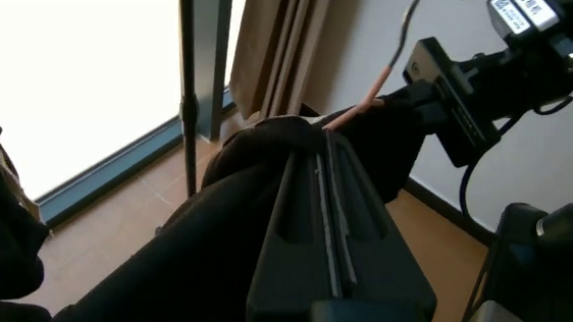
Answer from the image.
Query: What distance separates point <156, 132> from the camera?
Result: 1507 mm
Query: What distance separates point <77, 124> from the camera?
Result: 1267 mm
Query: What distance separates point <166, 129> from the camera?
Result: 1531 mm
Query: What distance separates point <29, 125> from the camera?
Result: 1144 mm
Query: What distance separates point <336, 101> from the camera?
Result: 1593 mm
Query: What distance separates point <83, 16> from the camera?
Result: 1036 mm
